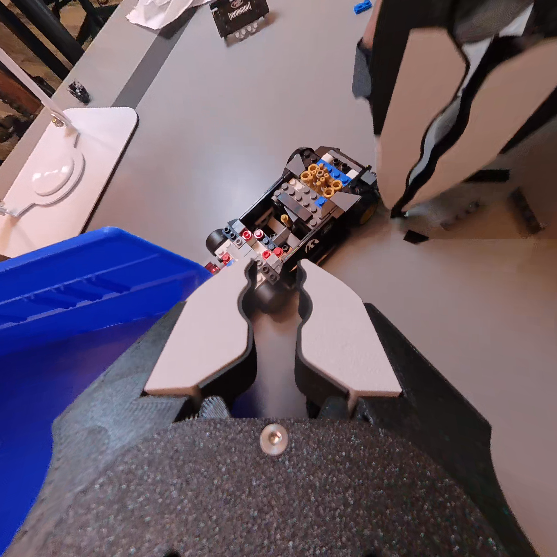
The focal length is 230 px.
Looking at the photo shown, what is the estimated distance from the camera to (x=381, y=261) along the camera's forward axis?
0.175 metres

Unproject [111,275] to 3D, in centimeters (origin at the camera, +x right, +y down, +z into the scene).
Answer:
(-10.2, -0.2, 14.3)

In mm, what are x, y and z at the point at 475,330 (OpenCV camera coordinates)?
(125, 33, 149)

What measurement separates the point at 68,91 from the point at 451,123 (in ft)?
1.731

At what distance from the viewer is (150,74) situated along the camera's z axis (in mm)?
322

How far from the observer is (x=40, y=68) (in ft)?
6.180

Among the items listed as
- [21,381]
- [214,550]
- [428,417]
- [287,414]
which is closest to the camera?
[214,550]

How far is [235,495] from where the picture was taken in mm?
41

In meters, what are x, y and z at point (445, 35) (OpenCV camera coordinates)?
(0.066, -0.096, 0.092)

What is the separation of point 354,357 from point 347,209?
120 mm

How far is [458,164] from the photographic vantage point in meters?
0.127

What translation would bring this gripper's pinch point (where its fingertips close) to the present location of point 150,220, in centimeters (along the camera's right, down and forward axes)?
(-13.4, -5.2, 10.3)

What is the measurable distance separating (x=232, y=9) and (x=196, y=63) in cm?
7.0

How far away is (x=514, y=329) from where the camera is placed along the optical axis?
0.472 feet

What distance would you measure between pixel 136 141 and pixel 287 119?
192mm

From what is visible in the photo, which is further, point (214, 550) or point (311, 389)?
point (311, 389)

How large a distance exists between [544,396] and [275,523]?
0.587 ft

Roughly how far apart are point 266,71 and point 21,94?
2152mm

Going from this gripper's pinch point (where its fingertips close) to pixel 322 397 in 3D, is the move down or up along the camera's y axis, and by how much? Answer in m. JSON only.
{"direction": "down", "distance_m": 0.045}

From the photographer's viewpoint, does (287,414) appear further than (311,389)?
Yes

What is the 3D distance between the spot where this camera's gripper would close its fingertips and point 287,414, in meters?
0.106

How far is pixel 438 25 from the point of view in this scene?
91 millimetres

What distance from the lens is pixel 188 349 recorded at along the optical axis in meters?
0.073

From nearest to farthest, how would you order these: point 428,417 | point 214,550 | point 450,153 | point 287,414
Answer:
point 214,550 → point 428,417 → point 450,153 → point 287,414

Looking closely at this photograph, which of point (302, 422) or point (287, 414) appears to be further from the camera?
point (287, 414)

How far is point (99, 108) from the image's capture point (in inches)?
12.74

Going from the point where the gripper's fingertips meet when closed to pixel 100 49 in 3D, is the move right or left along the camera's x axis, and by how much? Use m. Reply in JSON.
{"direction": "left", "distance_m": 0.286}
